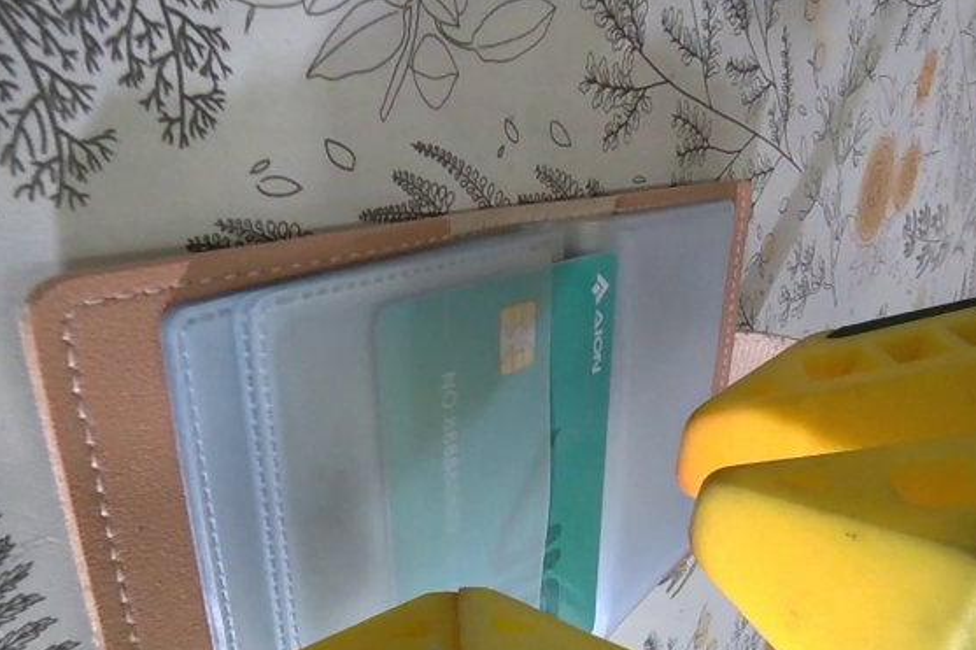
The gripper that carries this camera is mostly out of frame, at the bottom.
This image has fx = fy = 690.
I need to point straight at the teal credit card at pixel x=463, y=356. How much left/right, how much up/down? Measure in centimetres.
0.1 cm right, then 2.8 cm up

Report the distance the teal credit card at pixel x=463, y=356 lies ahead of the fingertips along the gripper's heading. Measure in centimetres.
2.9 cm

